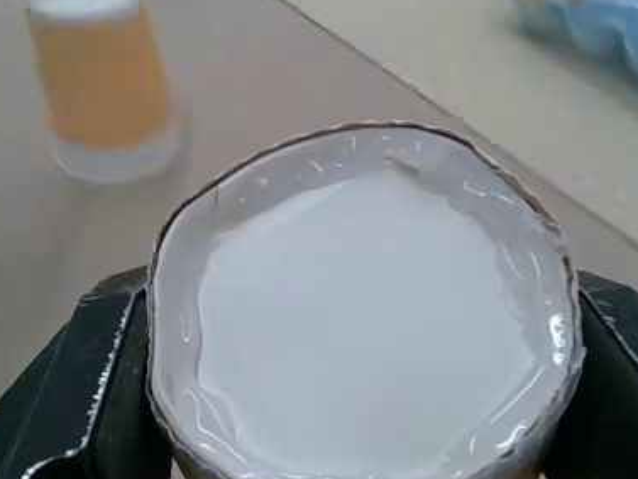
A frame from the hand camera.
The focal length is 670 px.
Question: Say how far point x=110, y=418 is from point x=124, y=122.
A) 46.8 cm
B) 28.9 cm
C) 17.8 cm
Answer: B

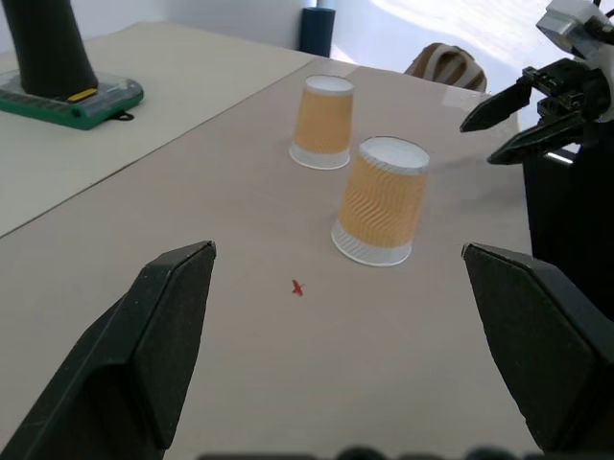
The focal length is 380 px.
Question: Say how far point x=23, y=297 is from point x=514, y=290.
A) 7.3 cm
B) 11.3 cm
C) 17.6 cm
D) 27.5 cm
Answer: D

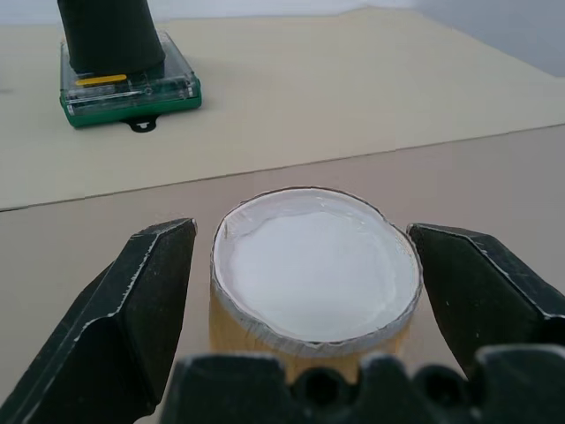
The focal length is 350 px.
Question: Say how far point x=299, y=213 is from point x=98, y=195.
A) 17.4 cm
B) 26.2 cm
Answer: A

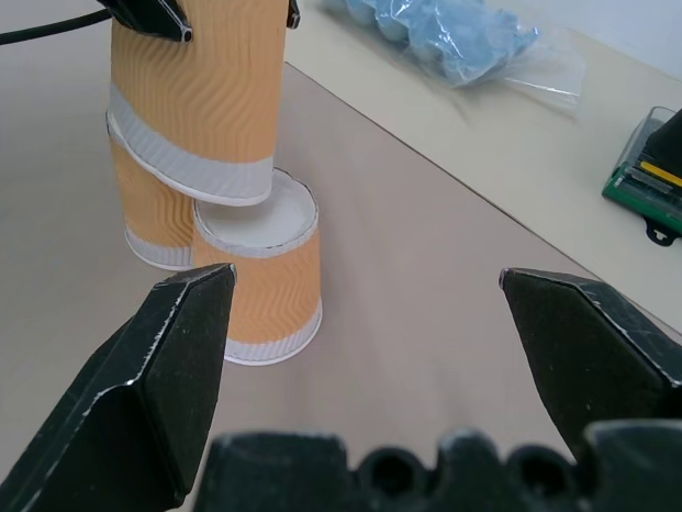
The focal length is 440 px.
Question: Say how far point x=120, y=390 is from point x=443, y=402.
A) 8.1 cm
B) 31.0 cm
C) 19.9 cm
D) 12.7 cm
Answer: C

